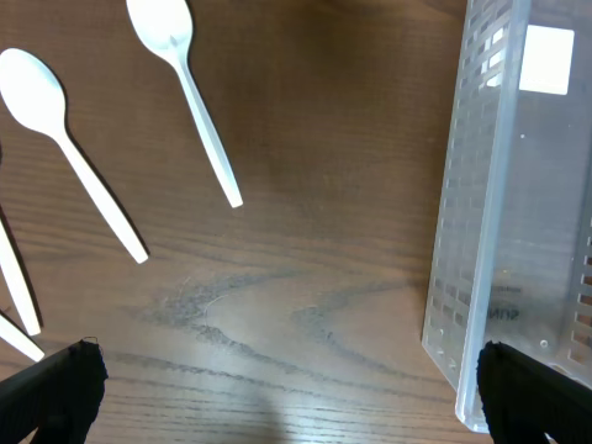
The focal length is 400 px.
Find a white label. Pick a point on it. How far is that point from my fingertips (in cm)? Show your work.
Where the fingertips would meet: at (282, 364), depth: about 9.5 cm
White label: at (548, 41), depth: about 27.6 cm
Forward = object depth - fingertip depth = 27.6 - 9.5 = 18.1 cm
Right of the fingertips: about 18.3 cm
Down from the fingertips: about -16.0 cm
Straight-line distance = sqrt(forward^2 + right^2 + down^2) = sqrt(18.1^2 + 18.3^2 + (-16.0)^2) = 30.3 cm
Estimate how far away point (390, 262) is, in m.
0.283
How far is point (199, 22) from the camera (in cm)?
27.0
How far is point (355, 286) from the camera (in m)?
0.283
